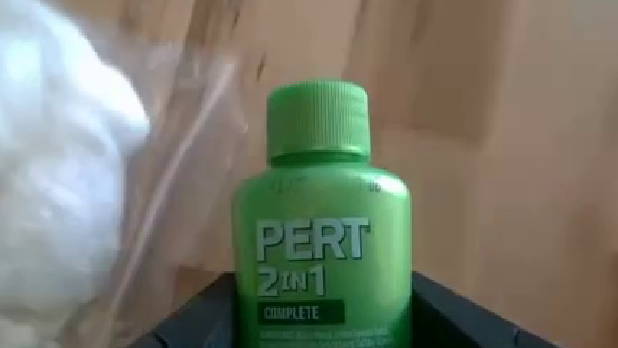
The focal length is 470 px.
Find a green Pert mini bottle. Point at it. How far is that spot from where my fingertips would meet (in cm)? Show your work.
Where the fingertips would meet: pixel (325, 286), depth ≈ 10.9 cm
Green Pert mini bottle: pixel (321, 210), depth ≈ 8.3 cm
Ahead = object depth - fingertip depth = 8.3 - 10.9 = -2.6 cm
Right of the fingertips ≈ -0.3 cm
Down from the fingertips ≈ -1.8 cm
Total distance = √(ahead² + right² + down²) = √((-2.6)² + (-0.3)² + (-1.8)²) = 3.2 cm
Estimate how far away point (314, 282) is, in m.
0.082
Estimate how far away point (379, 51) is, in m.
0.129
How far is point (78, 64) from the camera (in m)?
0.108
